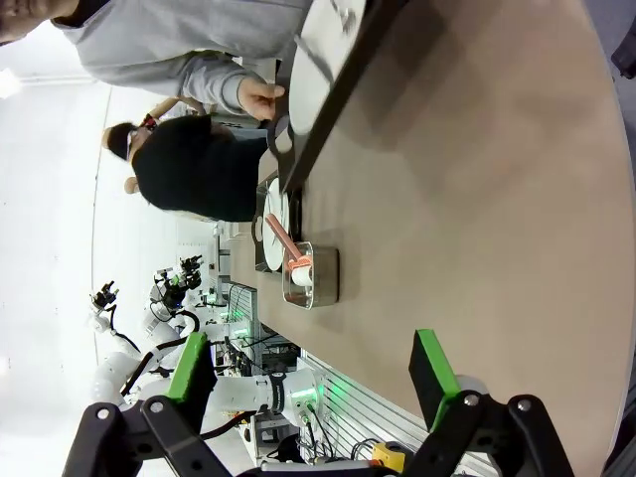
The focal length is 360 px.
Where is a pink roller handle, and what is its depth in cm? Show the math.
Location: (270, 218)
Edges: (267, 214), (298, 258)
Size in pixels = √((298 − 267)² + (258 − 214)²) = 54 px
Actual size ≈ 10.8 cm
Depth = focal length × actual size / size in pixels = 360 × 10.8 / 54 = 72.0 cm
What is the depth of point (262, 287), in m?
1.18
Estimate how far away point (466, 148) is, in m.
0.38
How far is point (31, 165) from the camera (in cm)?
367.5
